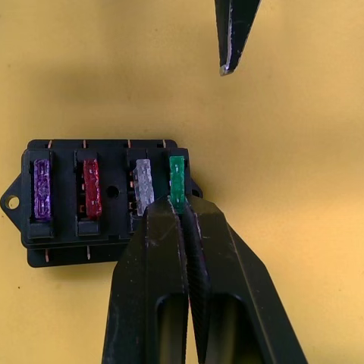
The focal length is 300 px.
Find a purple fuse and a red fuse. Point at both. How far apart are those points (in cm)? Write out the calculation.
Purple fuse: at (42, 179), depth ~ 10.9 cm
Red fuse: at (93, 178), depth ~ 11.3 cm
Gap across the image ~ 1.8 cm
Depth gap = 11.3 - 10.9 = 0.4 cm
Distance = sqrt(gap across the image**2 + depth gap**2) = sqrt(1.8**2 + 0.4**2) = 1.8 cm
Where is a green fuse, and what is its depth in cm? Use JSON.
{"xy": [176, 176], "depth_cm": 9.9}
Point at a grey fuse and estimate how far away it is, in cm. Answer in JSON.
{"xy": [143, 180], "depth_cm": 11.5}
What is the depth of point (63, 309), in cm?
12.3
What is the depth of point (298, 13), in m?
0.146
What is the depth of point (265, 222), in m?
0.135
